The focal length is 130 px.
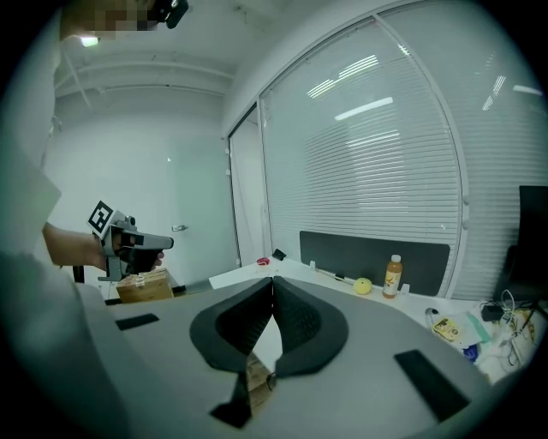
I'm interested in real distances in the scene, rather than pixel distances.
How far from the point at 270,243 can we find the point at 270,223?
0.186m

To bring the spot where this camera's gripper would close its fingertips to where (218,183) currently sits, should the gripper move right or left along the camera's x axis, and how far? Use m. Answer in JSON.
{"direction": "left", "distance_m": 0.777}

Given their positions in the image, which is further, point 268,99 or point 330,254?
point 268,99

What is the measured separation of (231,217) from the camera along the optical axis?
181.9 cm

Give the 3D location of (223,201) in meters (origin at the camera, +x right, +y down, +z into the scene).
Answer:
(-0.718, -0.190, 1.757)

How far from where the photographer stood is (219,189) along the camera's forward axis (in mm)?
1719

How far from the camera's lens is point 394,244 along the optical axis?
41.3cm

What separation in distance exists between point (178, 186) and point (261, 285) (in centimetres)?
188.2

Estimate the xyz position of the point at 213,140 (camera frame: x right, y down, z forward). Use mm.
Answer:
(-892, -1099, 1638)

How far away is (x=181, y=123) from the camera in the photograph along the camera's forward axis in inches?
56.01

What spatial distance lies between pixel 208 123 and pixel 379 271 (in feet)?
8.341

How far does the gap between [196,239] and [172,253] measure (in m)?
0.381

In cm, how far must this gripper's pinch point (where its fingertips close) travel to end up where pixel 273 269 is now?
76.8

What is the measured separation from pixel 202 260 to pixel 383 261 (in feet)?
6.324

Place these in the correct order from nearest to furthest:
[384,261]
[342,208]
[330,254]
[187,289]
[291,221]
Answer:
[384,261]
[342,208]
[330,254]
[291,221]
[187,289]

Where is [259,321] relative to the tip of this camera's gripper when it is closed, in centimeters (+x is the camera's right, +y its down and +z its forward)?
(-0.5, 2.7, -2.5)

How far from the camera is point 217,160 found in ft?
5.513

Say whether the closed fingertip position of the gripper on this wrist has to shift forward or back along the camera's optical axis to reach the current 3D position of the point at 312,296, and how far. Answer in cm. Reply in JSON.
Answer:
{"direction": "back", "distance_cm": 3.5}

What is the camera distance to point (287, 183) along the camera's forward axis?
904 millimetres

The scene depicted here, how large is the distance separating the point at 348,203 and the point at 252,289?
0.631 meters

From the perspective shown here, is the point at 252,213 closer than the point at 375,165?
No

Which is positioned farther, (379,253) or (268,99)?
(268,99)

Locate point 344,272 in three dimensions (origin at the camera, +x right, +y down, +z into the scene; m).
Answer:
(0.372, 0.302, 0.606)

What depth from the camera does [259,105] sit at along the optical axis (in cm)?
104.5

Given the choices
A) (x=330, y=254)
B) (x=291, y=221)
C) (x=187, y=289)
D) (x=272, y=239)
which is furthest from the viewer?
(x=187, y=289)

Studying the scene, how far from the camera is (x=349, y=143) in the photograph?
0.528 meters

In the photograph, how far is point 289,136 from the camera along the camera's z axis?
32.59 inches
